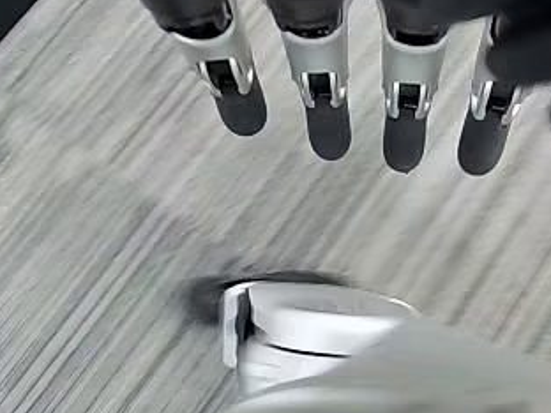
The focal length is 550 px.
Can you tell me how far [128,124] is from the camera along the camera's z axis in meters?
0.573

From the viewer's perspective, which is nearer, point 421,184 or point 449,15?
point 449,15

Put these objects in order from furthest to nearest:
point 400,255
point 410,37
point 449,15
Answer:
point 400,255, point 410,37, point 449,15

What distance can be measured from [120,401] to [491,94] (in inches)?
18.52

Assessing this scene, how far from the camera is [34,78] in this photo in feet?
1.929

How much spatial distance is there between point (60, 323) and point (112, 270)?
6.7cm

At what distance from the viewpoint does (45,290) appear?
1.802 ft

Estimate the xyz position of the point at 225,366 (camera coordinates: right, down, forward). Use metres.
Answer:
(-0.048, 0.151, 0.520)

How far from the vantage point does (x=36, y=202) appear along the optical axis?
56.6 centimetres

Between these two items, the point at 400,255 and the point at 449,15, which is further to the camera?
the point at 400,255

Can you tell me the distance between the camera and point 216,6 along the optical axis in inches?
4.93

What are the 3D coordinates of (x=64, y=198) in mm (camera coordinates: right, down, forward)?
(-193, -3, 564)

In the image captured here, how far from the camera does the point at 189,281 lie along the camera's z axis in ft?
1.767

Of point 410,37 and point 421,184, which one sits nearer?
point 410,37

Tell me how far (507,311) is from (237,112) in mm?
423

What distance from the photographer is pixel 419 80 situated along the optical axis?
154 millimetres

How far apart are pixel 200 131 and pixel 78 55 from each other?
13.3 cm

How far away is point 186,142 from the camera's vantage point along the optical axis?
566 mm

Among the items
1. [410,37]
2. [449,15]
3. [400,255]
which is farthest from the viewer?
[400,255]

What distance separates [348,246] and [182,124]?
0.643ft

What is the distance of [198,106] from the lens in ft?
1.874

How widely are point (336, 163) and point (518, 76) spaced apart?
48.7cm

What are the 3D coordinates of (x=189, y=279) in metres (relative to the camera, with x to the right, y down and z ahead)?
(-0.080, 0.071, 0.539)
